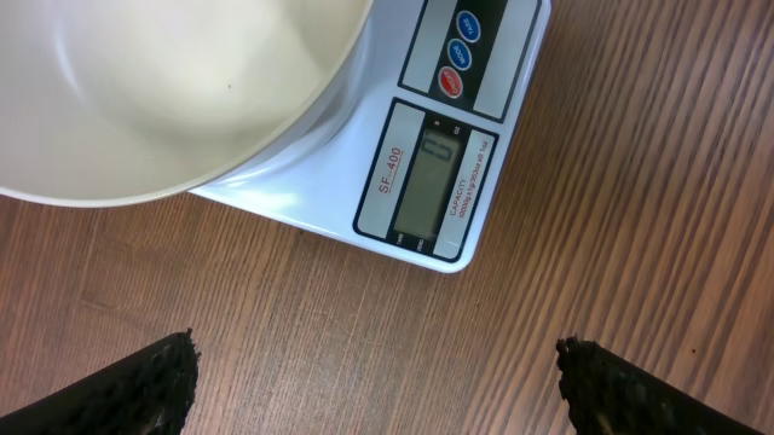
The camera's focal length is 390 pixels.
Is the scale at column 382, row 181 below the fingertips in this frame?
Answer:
No.
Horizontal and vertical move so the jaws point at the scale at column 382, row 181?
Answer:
Depth aside, aligning with the scale needs a move of 2 mm left and 5 mm up.
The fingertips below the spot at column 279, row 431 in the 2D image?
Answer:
No.
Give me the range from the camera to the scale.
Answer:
The camera depth at the scale is 189 mm.
